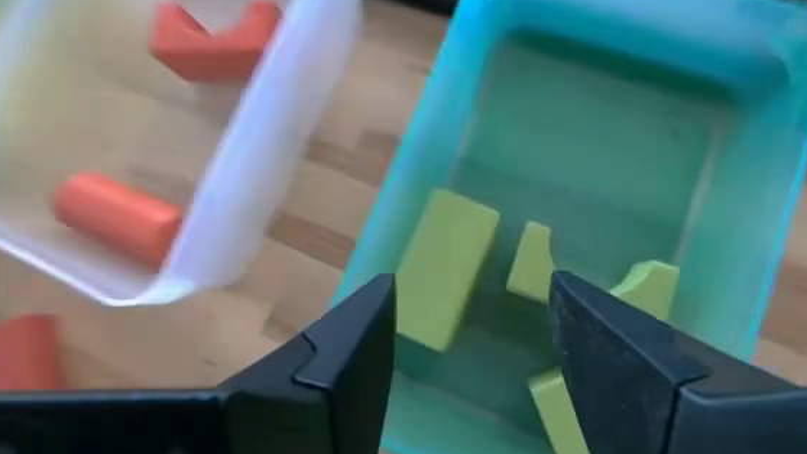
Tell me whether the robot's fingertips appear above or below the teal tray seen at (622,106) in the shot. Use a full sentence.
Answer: In the shot, the robot's fingertips are below the teal tray seen at (622,106).
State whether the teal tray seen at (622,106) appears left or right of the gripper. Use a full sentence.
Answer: To grasp the teal tray seen at (622,106), the jaws have to slide right.
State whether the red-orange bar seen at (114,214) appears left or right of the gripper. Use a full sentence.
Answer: To grasp the red-orange bar seen at (114,214), the jaws have to slide left.
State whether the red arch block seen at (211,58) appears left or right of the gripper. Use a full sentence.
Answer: To grasp the red arch block seen at (211,58), the jaws have to slide left.
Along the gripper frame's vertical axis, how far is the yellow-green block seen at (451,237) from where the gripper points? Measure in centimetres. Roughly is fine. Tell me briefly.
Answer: You'd move 2 centimetres down.
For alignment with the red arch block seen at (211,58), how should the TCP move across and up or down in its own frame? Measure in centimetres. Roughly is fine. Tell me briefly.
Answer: Shift 12 centimetres left and 5 centimetres up.
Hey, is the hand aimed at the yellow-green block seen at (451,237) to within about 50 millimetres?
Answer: Yes
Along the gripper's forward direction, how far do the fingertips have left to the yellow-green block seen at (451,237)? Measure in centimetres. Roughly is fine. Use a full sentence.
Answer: The axial distance from the jaws to the yellow-green block seen at (451,237) is 8 centimetres.
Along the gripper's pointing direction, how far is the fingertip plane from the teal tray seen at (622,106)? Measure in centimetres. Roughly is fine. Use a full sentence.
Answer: The gripper's remaining advance to be level with the teal tray seen at (622,106) is 13 centimetres.
